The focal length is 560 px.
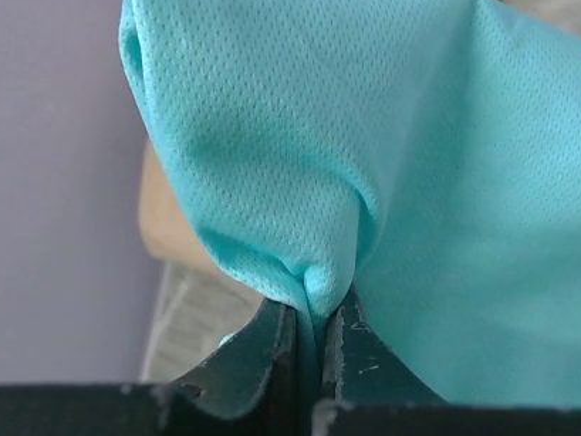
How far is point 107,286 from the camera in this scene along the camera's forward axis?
0.47 meters

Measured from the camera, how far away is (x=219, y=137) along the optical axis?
0.10 m

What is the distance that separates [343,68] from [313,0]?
0.045 feet

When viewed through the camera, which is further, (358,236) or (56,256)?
(56,256)

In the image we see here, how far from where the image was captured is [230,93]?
0.10 metres

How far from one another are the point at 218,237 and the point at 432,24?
6.4 centimetres

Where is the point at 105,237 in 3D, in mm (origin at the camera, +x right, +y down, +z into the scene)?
(-148, 16, 464)

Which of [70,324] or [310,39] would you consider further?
[70,324]

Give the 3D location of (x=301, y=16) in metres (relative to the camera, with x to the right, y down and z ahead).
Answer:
(0.002, -0.037, 0.104)

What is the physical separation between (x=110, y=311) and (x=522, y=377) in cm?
39.3

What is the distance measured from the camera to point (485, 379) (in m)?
0.15

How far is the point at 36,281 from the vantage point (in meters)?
0.43

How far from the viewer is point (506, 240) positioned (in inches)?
5.54

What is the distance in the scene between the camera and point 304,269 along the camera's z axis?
0.11 meters

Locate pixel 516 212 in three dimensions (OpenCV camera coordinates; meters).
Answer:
(0.058, -0.001, 0.137)

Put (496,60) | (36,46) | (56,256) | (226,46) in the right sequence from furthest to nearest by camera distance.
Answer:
(56,256) > (36,46) > (496,60) > (226,46)

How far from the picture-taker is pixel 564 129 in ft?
0.43

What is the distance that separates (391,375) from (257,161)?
1.86 inches

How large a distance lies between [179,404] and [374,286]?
0.344 ft

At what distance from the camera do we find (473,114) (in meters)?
0.13

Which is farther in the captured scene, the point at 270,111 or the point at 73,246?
the point at 73,246

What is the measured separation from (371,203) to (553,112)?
5.4cm

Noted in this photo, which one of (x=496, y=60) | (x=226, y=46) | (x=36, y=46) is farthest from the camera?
(x=36, y=46)
